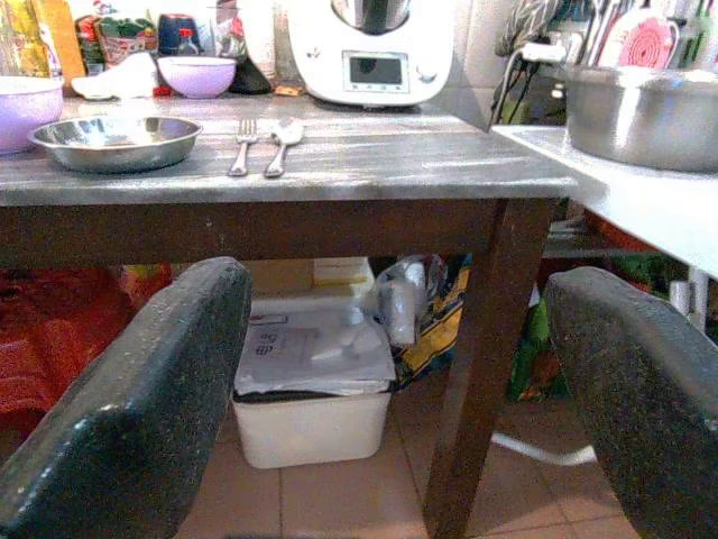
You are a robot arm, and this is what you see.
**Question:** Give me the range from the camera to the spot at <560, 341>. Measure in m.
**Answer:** Measured from the camera, the spot at <560, 341> is 0.096m away.

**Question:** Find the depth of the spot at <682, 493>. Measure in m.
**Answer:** The distance between the lens and the spot at <682, 493> is 0.062m.

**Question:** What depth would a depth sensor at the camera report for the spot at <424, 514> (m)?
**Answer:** In this image, the depth of the spot at <424, 514> is roughly 0.870m.

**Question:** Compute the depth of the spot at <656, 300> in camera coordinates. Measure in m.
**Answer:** The spot at <656, 300> has a depth from the camera of 0.077m.

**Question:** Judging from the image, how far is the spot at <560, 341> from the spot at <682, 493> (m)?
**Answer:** The actual distance between the spot at <560, 341> and the spot at <682, 493> is close to 0.037m.

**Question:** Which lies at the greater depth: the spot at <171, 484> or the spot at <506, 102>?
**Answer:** Of the spot at <171, 484> and the spot at <506, 102>, the one with the larger depth is the spot at <506, 102>.

